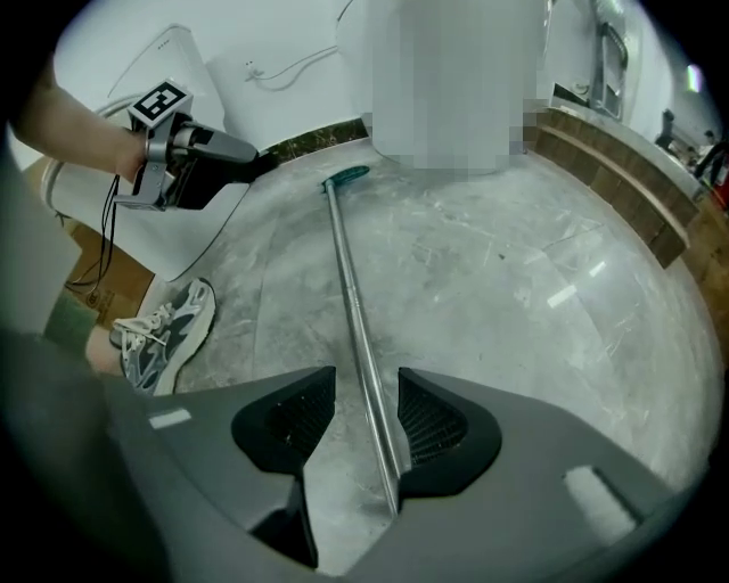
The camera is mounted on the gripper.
Of the spot at pixel <381, 402> and the spot at pixel <235, 367>, the one sitting further away is the spot at pixel <235, 367>.
Measured point to point, the spot at pixel <393, 126> and the handle at pixel <351, 285> are 15 in apart.
The distance between the lens and the spot at pixel <345, 144> is 24 in.
Measured from the camera, the handle at pixel <351, 285> is 8 in away.
The spot at pixel <393, 126> has a depth from the camera of 12 in.
Along the camera's viewing axis, the spot at pixel <209, 276> is 11 in out.
